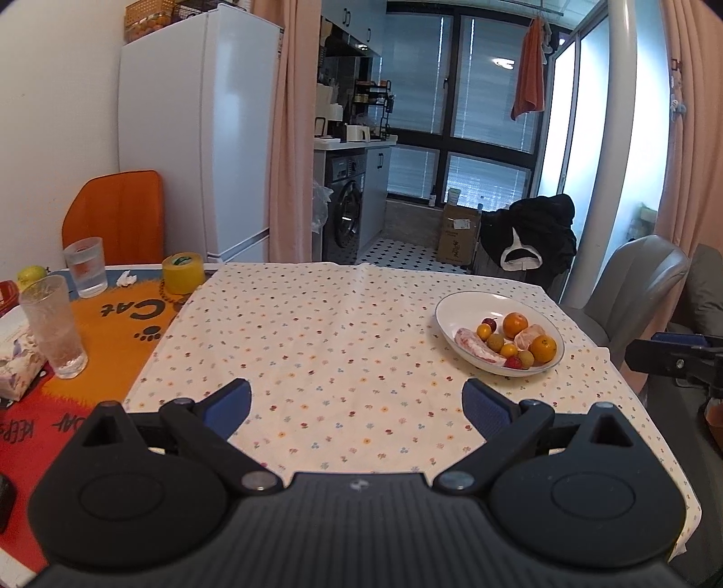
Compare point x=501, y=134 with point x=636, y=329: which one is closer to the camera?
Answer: Point x=636, y=329.
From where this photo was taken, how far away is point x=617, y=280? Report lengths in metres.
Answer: Roughly 1.08 m.
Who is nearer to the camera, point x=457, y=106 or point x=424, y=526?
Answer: Point x=424, y=526.
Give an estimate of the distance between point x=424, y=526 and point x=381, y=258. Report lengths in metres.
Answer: Roughly 2.66 m.
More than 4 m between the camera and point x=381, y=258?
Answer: Nope.
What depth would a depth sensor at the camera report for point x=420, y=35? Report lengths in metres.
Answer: Roughly 2.27 m.
